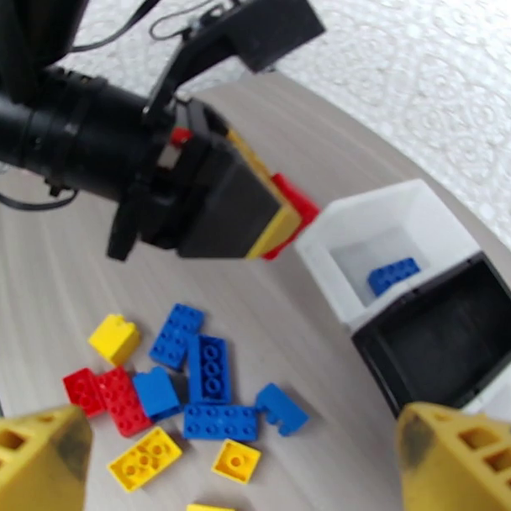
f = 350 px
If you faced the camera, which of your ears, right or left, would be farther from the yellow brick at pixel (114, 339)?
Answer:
left
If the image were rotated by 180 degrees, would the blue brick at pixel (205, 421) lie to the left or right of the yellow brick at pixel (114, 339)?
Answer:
left
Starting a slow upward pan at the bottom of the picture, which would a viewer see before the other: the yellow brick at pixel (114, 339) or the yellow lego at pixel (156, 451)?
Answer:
the yellow lego
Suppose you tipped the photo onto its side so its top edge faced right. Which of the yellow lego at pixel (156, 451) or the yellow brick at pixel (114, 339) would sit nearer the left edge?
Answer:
the yellow lego
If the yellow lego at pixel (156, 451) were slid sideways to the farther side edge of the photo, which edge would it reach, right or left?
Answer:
right
